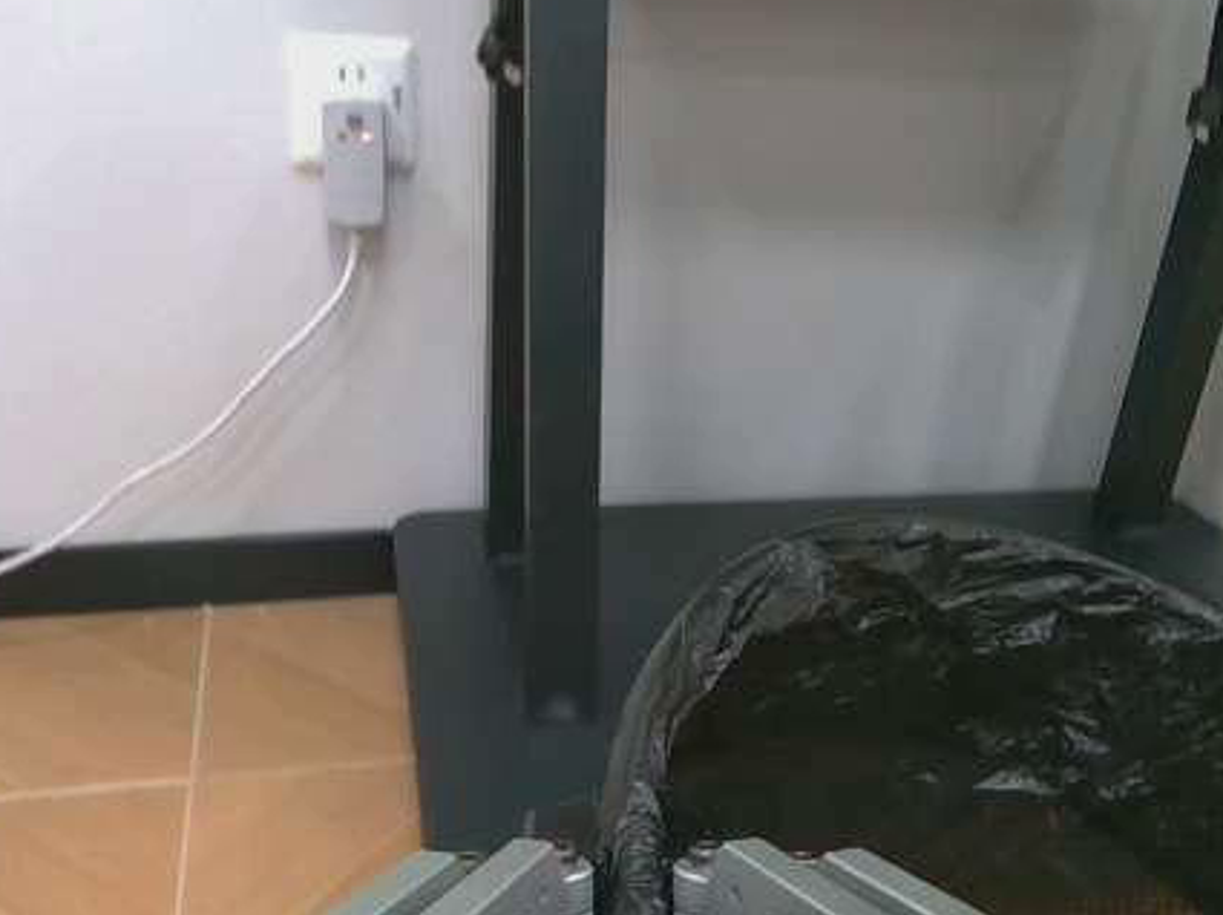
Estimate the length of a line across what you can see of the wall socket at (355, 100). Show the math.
True span ≈ 8.7 cm
Endpoints: (289, 100), (415, 100)
Apparent span = 415 - 289 = 126 px
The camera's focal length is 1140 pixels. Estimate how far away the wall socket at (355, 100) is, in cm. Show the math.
Depth = focal length * true span / apparent span = 1140 * 8.7 / 126 = 78.7 cm
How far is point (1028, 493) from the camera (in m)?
1.01
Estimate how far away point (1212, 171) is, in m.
0.81
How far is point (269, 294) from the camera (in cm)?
84.1
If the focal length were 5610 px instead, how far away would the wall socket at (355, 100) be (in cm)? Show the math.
Depth = focal length * true span / apparent span = 5610 * 8.7 / 126 = 387.4 cm
